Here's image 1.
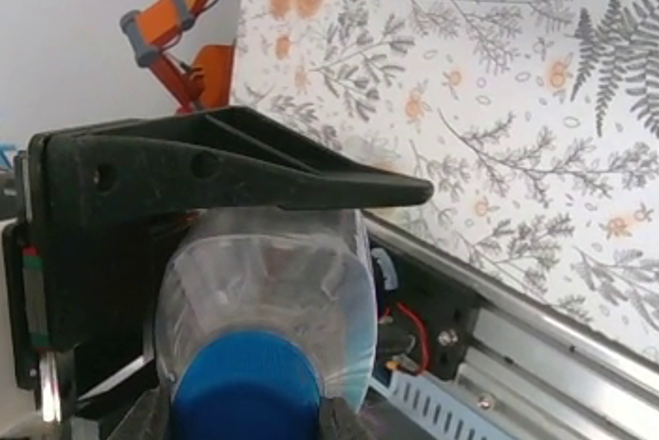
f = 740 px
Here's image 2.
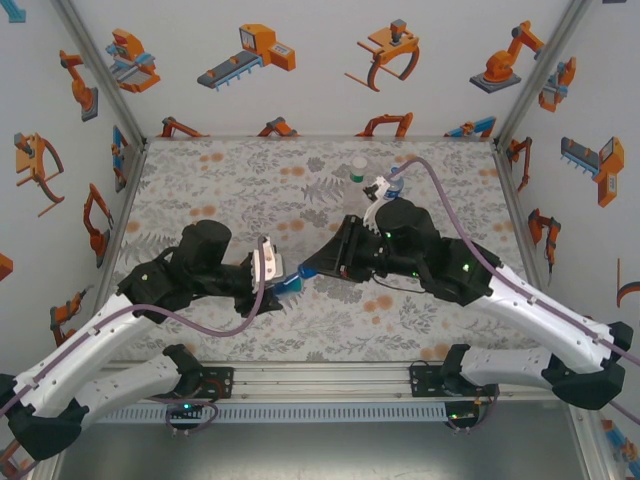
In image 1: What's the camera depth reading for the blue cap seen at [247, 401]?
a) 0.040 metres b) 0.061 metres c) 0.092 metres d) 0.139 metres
d) 0.139 metres
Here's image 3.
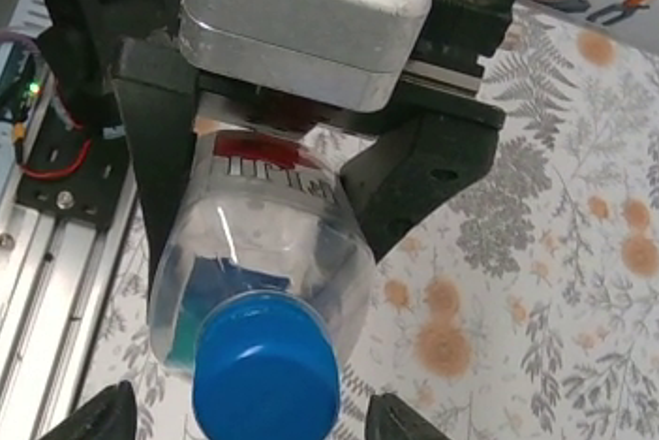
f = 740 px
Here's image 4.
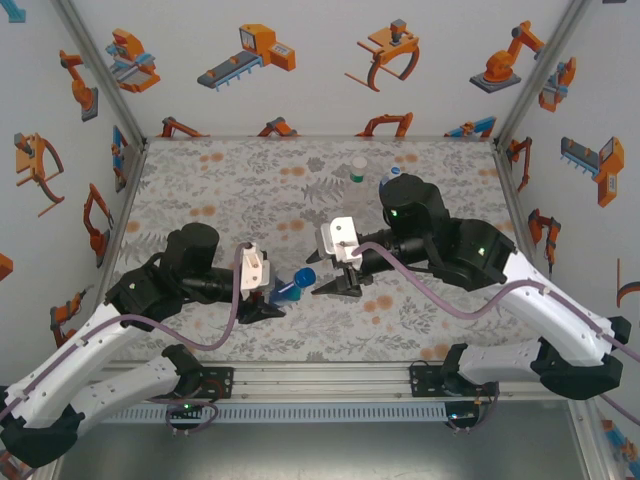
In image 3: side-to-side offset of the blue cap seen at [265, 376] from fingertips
Right: 0.003 metres.
